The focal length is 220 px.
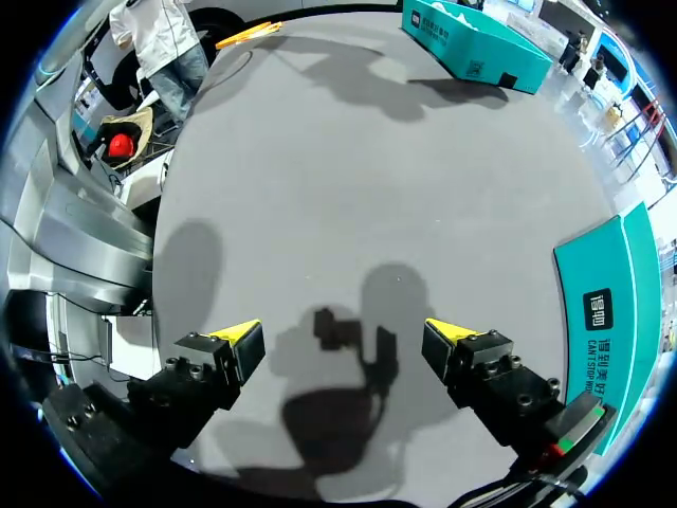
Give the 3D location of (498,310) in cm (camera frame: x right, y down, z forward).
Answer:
(19.0, 8.2, 21.7)

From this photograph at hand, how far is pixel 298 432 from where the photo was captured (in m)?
0.188

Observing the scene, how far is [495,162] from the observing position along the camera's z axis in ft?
0.915

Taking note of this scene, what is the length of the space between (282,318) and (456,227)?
0.757ft

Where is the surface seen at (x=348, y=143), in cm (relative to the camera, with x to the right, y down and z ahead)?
(0.7, -14.2, 29.7)

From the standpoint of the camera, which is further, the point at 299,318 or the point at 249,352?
the point at 299,318

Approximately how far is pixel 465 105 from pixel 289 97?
1.092 feet

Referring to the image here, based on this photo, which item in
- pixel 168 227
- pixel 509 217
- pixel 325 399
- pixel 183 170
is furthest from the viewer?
pixel 183 170

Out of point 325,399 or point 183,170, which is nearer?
point 325,399

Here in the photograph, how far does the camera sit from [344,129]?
0.306 metres

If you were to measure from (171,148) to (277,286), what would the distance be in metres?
1.831

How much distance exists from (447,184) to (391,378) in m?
0.248

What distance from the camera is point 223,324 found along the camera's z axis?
0.759ft

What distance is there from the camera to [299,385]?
20.7 centimetres

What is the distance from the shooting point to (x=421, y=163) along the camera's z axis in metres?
0.282

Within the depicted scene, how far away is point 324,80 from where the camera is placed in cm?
35.3

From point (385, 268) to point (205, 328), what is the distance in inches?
9.22

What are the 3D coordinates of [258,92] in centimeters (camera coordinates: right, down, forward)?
(-17.2, -30.6, 35.8)

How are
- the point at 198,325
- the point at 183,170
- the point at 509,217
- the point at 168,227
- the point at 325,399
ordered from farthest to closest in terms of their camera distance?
the point at 183,170 → the point at 168,227 → the point at 509,217 → the point at 198,325 → the point at 325,399

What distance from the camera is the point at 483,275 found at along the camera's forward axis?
0.761 feet

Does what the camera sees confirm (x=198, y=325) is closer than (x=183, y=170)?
Yes

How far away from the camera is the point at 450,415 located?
183 millimetres

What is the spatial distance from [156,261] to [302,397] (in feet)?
0.955
